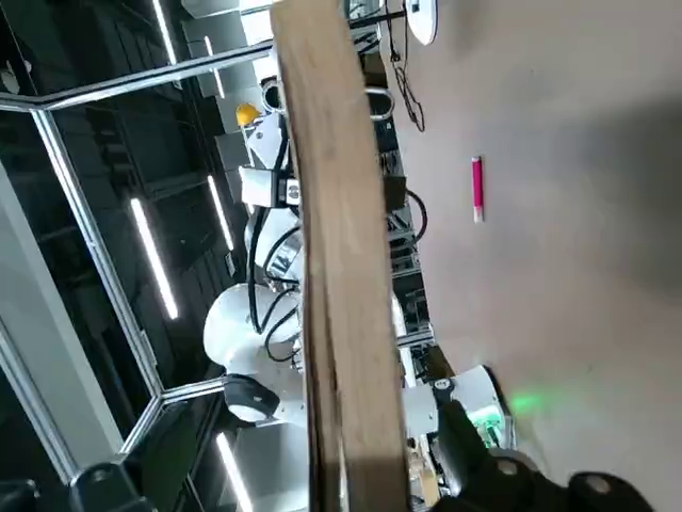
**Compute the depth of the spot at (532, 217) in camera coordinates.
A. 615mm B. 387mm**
A

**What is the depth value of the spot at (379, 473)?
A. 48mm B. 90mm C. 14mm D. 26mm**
B

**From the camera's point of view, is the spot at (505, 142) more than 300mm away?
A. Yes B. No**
A

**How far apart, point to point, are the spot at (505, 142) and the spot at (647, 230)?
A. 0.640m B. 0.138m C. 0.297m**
C

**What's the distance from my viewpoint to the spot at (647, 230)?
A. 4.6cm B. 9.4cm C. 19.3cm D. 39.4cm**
D

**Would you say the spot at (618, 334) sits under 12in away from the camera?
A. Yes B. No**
B

